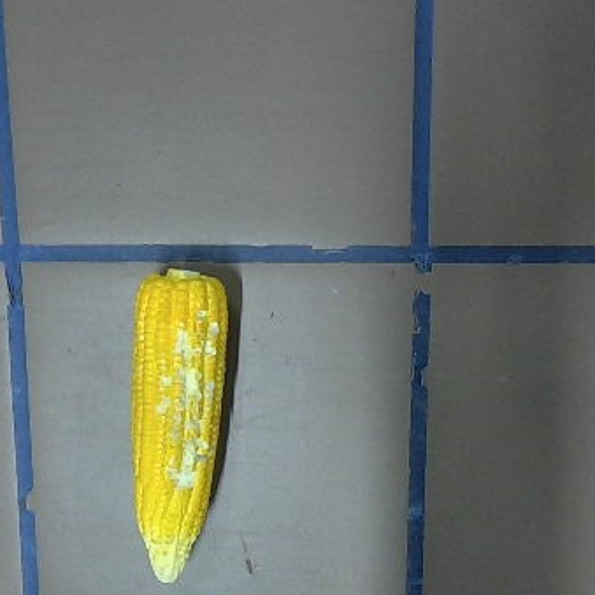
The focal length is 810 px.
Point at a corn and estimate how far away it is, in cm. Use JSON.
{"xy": [179, 308], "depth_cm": 43.8}
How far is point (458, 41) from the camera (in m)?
0.445
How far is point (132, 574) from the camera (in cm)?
51.1
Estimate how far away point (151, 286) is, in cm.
44.2
